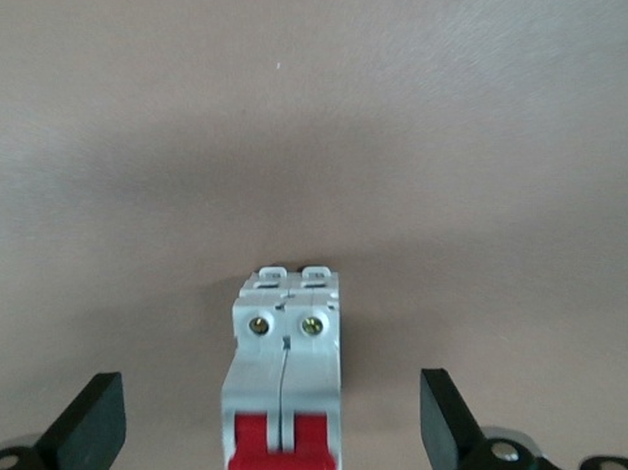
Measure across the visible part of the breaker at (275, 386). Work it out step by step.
Physical span ≈ 3.7 cm
Endpoints: (223, 387), (340, 385)
Span in pixels = √((340 − 223)² + (387 − 385)²) = 117 px
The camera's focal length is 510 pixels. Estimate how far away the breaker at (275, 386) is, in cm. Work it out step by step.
Distance from the camera = focal length × physical span ÷ span in pixels = 510 × 3.7 ÷ 117 = 16.1 cm
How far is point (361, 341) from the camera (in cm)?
22.0
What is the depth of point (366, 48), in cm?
19.6
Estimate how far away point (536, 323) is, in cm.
21.3
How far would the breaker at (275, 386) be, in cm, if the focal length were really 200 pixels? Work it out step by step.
Distance from the camera = focal length × physical span ÷ span in pixels = 200 × 3.7 ÷ 117 = 6.3 cm
